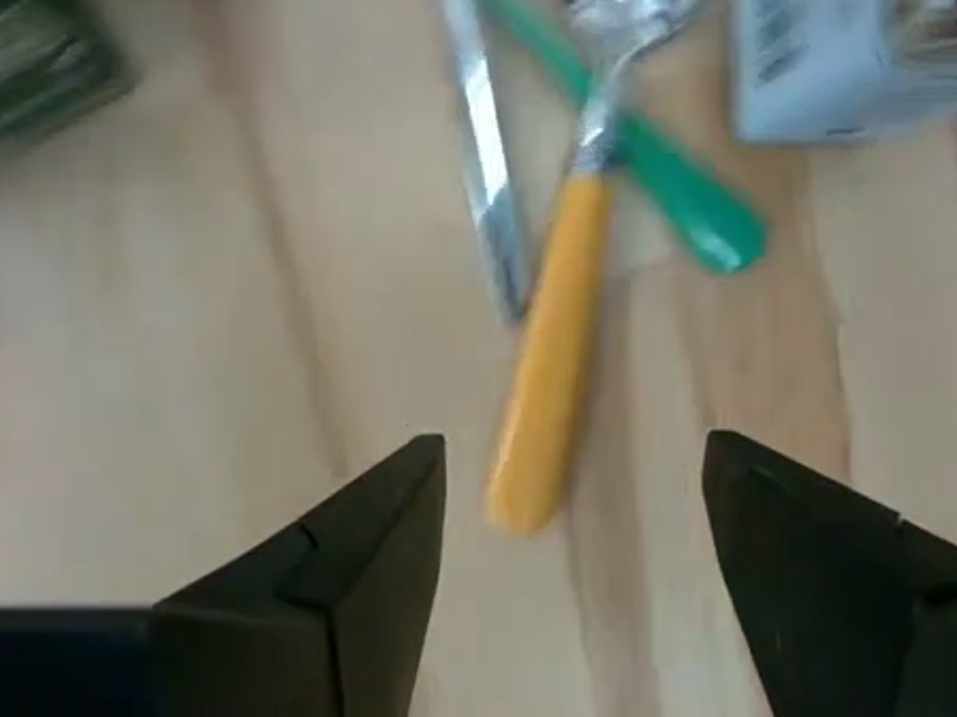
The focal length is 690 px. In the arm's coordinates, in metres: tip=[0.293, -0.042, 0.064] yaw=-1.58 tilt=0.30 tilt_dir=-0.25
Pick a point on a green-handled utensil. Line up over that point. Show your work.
Green-handled utensil: pixel (720, 229)
Where the gripper would land: (534, 395)
Gap right in the image ≈ 0.051 m
Gap up in the image ≈ 0.044 m
Image right, in the arm's axes = (cos(yaw), sin(yaw)) = (cos(-1.58), sin(-1.58)) = (-0.009, -1.000)
Image up, in the arm's axes = (-sin(yaw), cos(yaw)) = (1.000, -0.009)
Move = gap right · image right + gap up · image up = 0.051 · (-0.009, -1.000) + 0.044 · (1.000, -0.009) = (0.044, -0.051) m
Goal = tip + move = (0.293, -0.042) + (0.044, -0.051) = (0.337, -0.093) m
Distance to move = √(0.044² + (-0.051)²) = 0.067 m
Lined up already (within 0.02 m)? 0.067 ≥ 0.02, so no
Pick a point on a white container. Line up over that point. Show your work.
White container: pixel (844, 77)
Where the gripper would land: (534, 395)
Gap right in the image ≈ 0.054 m
Gap up in the image ≈ 0.068 m
Image right, in the arm's axes = (cos(yaw), sin(yaw)) = (cos(-1.58), sin(-1.58)) = (-0.009, -1.000)
Image up, in the arm's axes = (-sin(yaw), cos(yaw)) = (1.000, -0.009)
Move = gap right · image right + gap up · image up = 0.054 · (-0.009, -1.000) + 0.068 · (1.000, -0.009) = (0.068, -0.055) m
Goal = tip + move = (0.293, -0.042) + (0.068, -0.055) = (0.361, -0.097) m
Distance to move = √(0.068² + (-0.055)²) = 0.087 m
Lined up already (within 0.02 m)? 0.087 ≥ 0.02, so no
